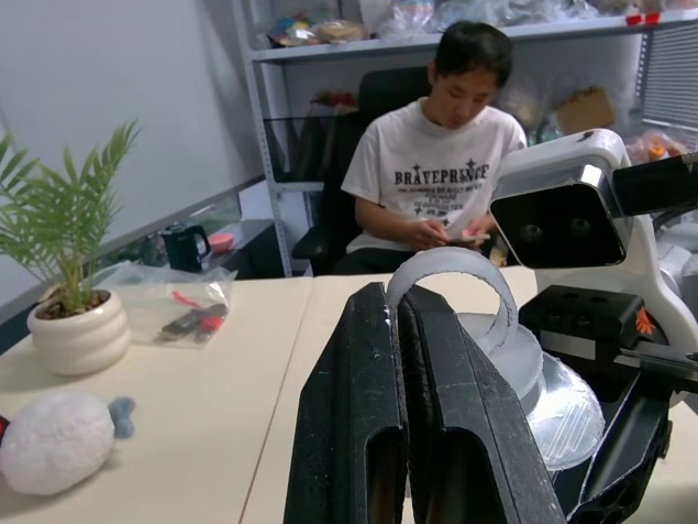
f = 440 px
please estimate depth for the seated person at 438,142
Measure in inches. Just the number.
46.5
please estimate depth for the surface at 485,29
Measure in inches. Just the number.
39.5
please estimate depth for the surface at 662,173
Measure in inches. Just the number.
5.3
